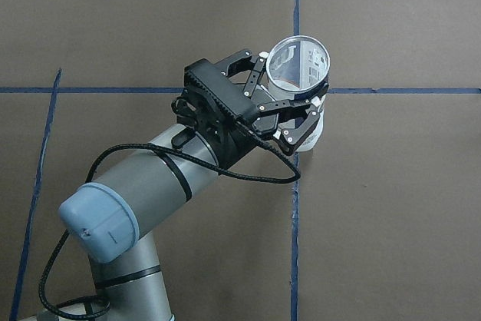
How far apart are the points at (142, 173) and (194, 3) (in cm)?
51.6
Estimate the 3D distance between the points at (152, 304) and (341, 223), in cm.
31.9
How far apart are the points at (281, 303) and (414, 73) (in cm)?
43.7
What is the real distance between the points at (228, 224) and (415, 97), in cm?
37.0
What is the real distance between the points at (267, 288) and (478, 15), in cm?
59.2
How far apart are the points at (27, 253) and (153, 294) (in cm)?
30.7
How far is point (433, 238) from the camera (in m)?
0.813
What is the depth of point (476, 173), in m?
0.851
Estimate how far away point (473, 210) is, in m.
0.826
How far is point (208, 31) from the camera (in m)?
0.936
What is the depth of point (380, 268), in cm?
79.4
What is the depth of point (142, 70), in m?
0.905
